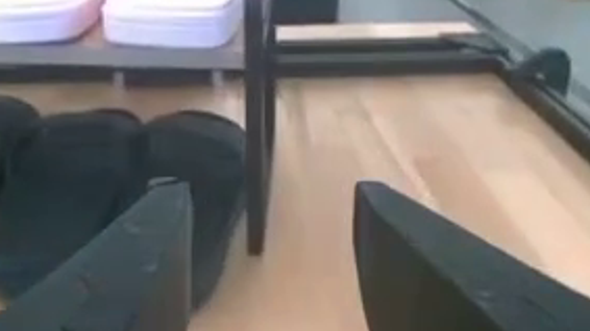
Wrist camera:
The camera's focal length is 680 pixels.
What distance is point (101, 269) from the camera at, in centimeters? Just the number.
7.4
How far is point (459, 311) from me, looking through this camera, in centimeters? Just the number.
7.3
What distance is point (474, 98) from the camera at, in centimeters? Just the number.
74.7
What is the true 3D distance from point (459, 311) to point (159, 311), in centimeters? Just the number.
3.4
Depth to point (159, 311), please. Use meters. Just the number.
0.082
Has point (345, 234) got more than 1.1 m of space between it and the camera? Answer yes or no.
no
